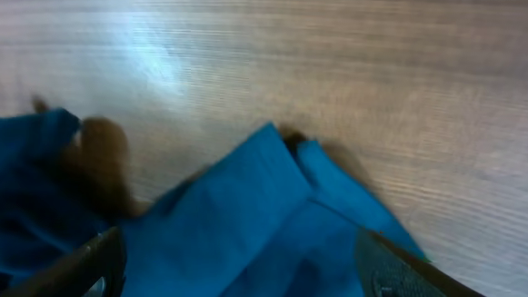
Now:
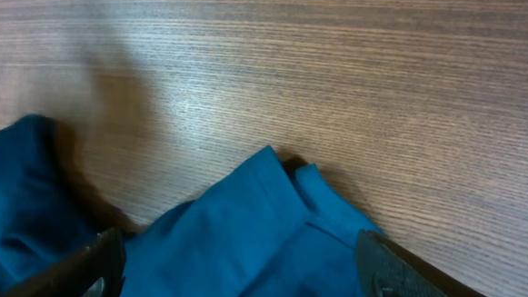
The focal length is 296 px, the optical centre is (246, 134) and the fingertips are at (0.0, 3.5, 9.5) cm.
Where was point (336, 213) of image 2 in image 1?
[338, 189]
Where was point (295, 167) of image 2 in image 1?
[296, 143]
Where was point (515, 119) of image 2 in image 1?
[519, 89]
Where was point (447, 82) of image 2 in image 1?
[450, 53]
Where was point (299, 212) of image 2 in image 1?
[301, 188]
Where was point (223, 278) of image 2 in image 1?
[226, 256]
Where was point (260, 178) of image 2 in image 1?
[262, 156]
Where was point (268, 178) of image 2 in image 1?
[270, 156]
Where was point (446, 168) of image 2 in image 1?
[448, 141]
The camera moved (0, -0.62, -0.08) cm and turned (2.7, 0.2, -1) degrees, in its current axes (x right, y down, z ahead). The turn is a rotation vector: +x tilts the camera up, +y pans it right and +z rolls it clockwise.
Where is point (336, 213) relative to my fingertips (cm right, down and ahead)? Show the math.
Match in image 1: (338, 189)
Lens distortion: small
With the camera's turn undone = (338, 189) rotated by (-2.7, -0.2, 1) degrees = (337, 205)
Parallax in y = 205 − 213 = -8 px, too small to triangulate
Estimated depth ≈ 18.7 cm
Right of the camera = (x − centre x) × depth / focal length = (336 − 246) × 18.7 / 296 = 5.7 cm
Down from the camera = (y − centre y) × depth / focal length = (213 − 134) × 18.7 / 296 = 5.0 cm
From the fingertips = (right, down, depth) − fingertips = (5.7, 5.0, 18.7) − (0.0, 3.5, 9.5) = (5.7, 1.5, 9.2) cm
Would the fingertips close on that exact spot? no
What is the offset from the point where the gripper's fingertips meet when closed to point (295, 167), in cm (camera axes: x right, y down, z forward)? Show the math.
Match in image 1: (296, 143)
Lens distortion: small
With the camera's turn undone = (296, 143) rotated by (-2.7, -0.2, 1) degrees = (295, 158)
Parallax in y = 158 − 167 = -9 px, too small to triangulate
Estimated depth ≈ 20.8 cm
Right of the camera = (x − centre x) × depth / focal length = (295 − 246) × 20.8 / 296 = 3.4 cm
Down from the camera = (y − centre y) × depth / focal length = (167 − 134) × 20.8 / 296 = 2.3 cm
From the fingertips = (right, down, depth) − fingertips = (3.4, 2.3, 20.8) − (0.0, 3.5, 9.5) = (3.4, -1.2, 11.3) cm
Would the fingertips close on that exact spot? no
